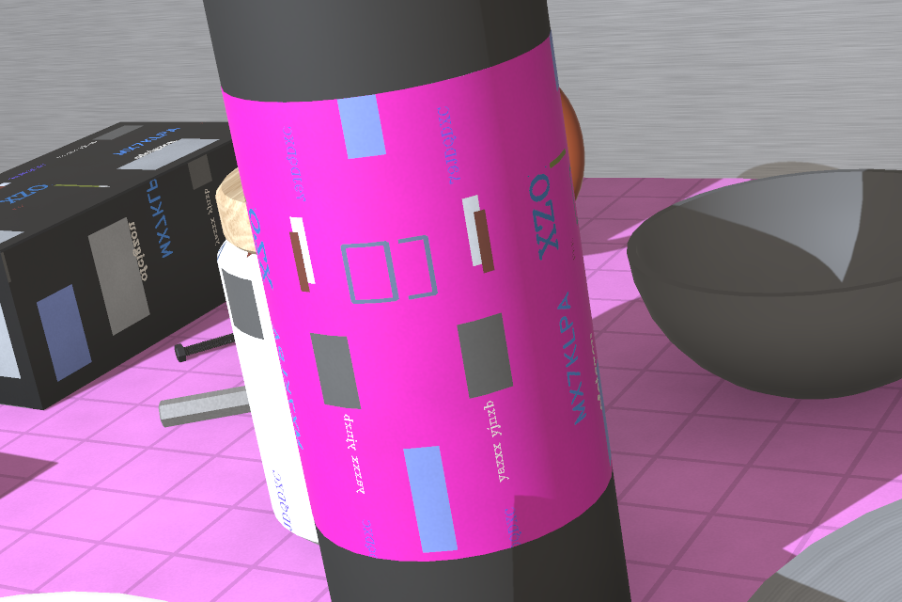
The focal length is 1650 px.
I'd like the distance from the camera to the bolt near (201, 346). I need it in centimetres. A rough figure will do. 64 cm
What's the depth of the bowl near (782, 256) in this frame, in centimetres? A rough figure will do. 58 cm
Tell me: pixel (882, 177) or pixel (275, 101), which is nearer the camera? Pixel (275, 101)
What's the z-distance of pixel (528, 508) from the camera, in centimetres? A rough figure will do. 38 cm
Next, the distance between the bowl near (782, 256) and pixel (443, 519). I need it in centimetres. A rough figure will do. 24 cm
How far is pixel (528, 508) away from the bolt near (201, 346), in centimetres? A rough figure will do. 29 cm
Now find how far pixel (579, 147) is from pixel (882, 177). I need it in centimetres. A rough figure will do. 12 cm
